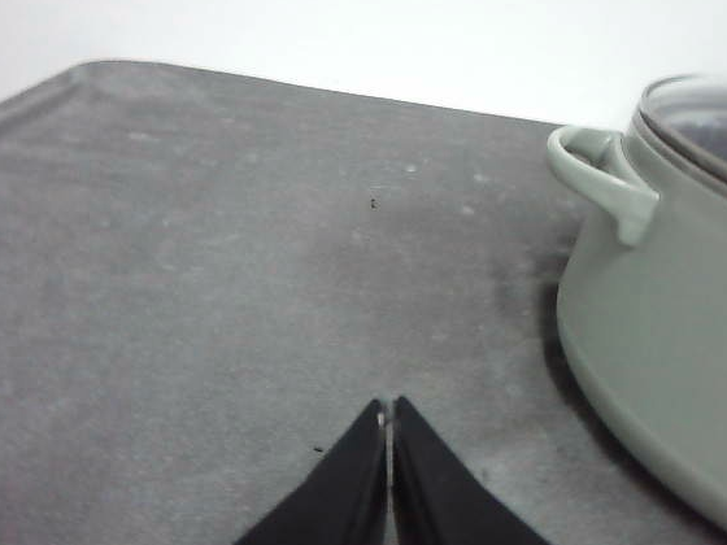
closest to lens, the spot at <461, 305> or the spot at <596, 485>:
the spot at <596, 485>
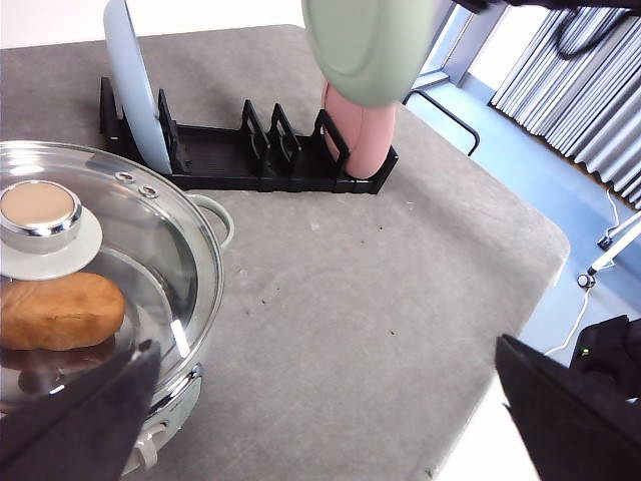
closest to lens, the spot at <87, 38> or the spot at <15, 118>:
the spot at <15, 118>
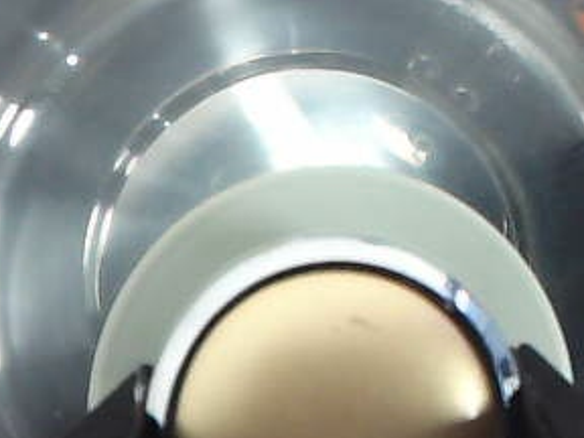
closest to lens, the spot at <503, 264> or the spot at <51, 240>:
the spot at <503, 264>
